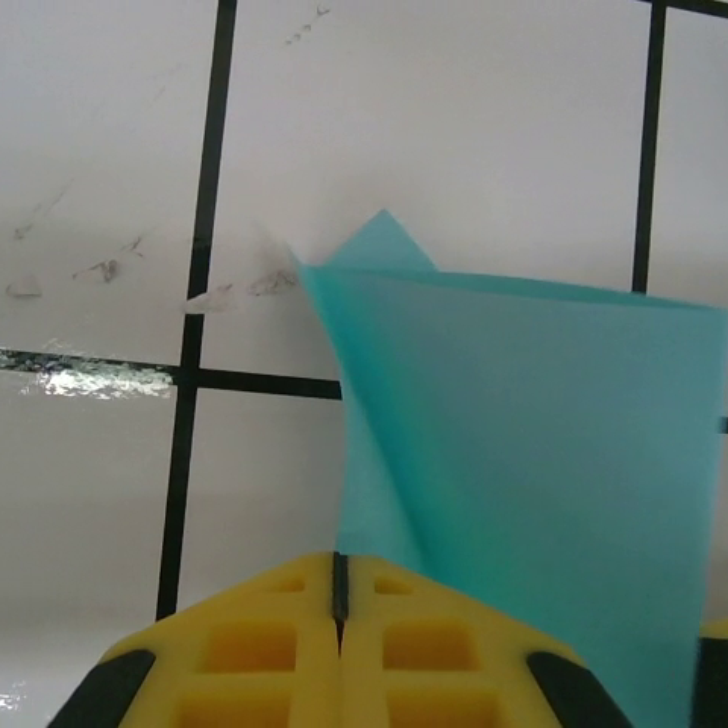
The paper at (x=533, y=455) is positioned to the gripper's right.
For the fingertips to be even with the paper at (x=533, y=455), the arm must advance 3.9 cm.
